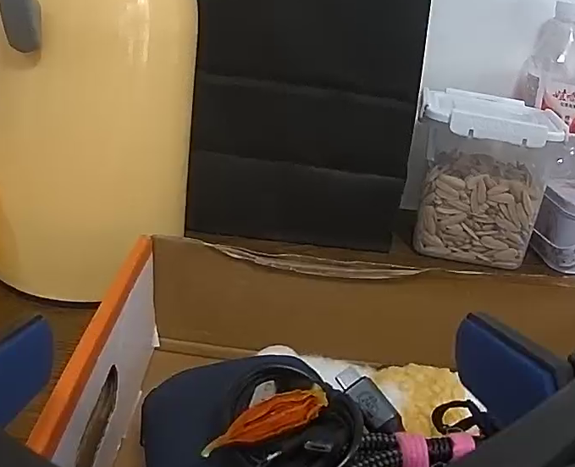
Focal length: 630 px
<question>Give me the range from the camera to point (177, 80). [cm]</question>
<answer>~37.5 cm</answer>
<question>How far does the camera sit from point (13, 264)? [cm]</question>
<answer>~37.1 cm</answer>
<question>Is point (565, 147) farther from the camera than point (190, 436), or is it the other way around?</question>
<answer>point (565, 147)</answer>
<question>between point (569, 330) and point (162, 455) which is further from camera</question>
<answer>point (569, 330)</answer>
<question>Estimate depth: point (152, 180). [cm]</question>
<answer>~38.0 cm</answer>
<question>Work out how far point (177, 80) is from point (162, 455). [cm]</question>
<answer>~23.7 cm</answer>
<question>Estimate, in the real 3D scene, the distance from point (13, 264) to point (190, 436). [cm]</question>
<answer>~21.4 cm</answer>
